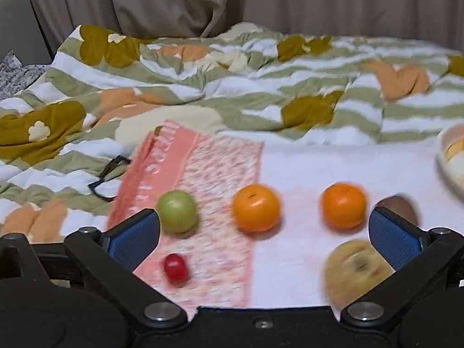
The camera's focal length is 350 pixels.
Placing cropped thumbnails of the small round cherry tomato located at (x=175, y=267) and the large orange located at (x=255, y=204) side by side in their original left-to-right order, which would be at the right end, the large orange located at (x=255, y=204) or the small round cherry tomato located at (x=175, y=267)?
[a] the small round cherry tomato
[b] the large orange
b
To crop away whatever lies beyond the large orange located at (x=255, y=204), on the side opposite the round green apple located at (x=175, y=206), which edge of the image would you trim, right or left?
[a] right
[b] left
a
